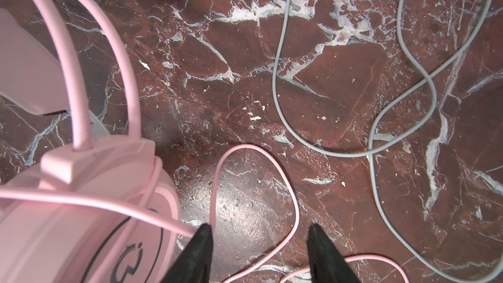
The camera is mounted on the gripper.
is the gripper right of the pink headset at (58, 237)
Yes
